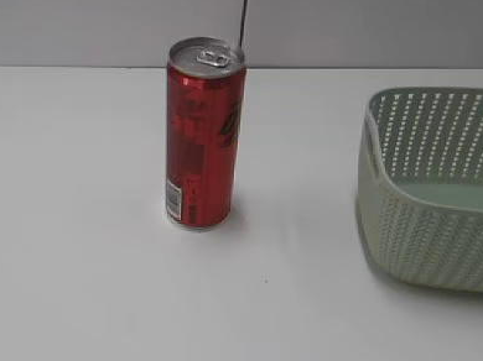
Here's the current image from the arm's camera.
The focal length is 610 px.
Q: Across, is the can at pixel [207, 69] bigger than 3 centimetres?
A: yes
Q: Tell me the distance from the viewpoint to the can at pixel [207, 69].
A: 41.8 centimetres
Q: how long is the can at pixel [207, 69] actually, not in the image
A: 15.2 centimetres
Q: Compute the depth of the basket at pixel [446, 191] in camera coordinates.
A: 55.5 centimetres
